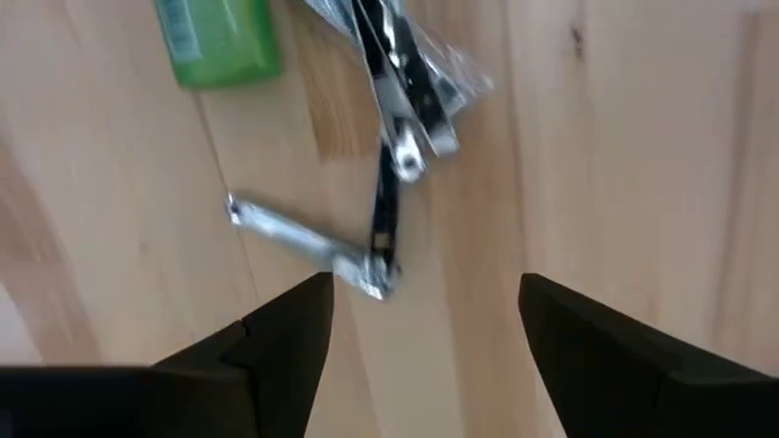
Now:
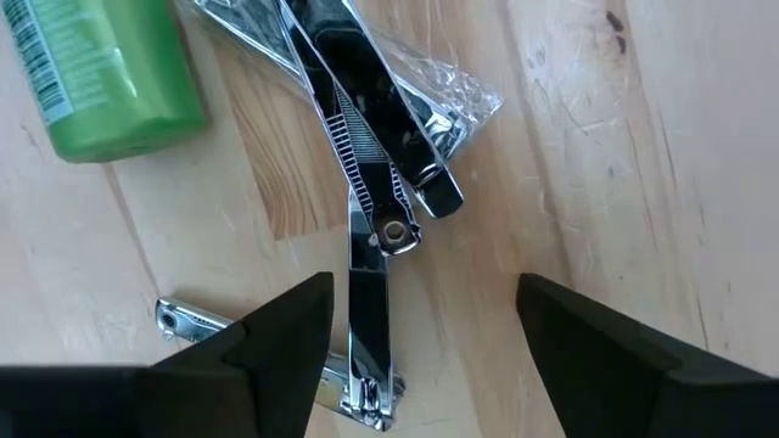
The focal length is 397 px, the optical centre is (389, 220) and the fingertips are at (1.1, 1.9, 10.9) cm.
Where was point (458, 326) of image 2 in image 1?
[442, 233]
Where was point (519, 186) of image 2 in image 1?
[497, 142]
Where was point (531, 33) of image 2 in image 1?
[520, 37]
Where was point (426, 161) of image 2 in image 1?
[438, 118]
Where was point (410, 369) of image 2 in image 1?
[406, 260]
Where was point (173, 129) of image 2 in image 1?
[260, 74]
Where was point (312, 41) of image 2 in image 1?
[373, 27]
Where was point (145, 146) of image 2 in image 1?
[236, 83]
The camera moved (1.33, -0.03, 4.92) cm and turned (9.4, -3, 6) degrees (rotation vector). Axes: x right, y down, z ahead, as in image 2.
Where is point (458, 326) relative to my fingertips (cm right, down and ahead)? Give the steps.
Match in image 1: (442, 233)
Lens distortion: small
With the camera's turn undone = (442, 233) rotated by (-9.4, 3, -6) degrees = (469, 293)
Disparity in y = 293 - 326 = -33 px
Pixels from centre = 293 - 220 = 73 px
Depth = (focal length × move down - pixels from centre × move ahead) / disparity = (397 × (-0.03) - 73 × 4.92) / (-33) = (-11.91 - 359.16) / (-33) = -371.07 / (-33) = 11.2 cm
Right of the camera = (x - centre x) × depth / focal length = (458 - 389) × 11.2 / 397 = 1.9 cm
Down from the camera = (y - centre y) × depth / focal length = (326 - 220) × 11.2 / 397 = 3.0 cm
Offset = (right, down, depth) - fingertips = (1.9, 3.0, 11.2) - (1.1, 1.9, 10.9) = (0.8, 1.1, 0.3) cm
Would the fingertips close on that exact spot? maybe
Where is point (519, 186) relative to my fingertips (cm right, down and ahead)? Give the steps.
Match in image 1: (497, 142)
Lens distortion: small
With the camera's turn undone = (497, 142) rotated by (-9.4, 3, -6) degrees = (512, 196)
Disparity in y = 196 - 186 = 10 px
Pixels from centre = 196 - 220 = -24 px
Depth = (focal length × move down - pixels from centre × move ahead) / disparity = (397 × (-0.03) - (-24) × 4.92) / 10 = (-11.91 - (-118.08)) / 10 = 106.17 / 10 = 10.6 cm
Right of the camera = (x - centre x) × depth / focal length = (519 - 389) × 10.6 / 397 = 3.5 cm
Down from the camera = (y - centre y) × depth / focal length = (186 - 220) × 10.6 / 397 = -0.9 cm
Offset = (right, down, depth) - fingertips = (3.5, -0.9, 10.6) - (1.1, 1.9, 10.9) = (2.4, -2.8, -0.3) cm
Would the fingertips close on that exact spot? no
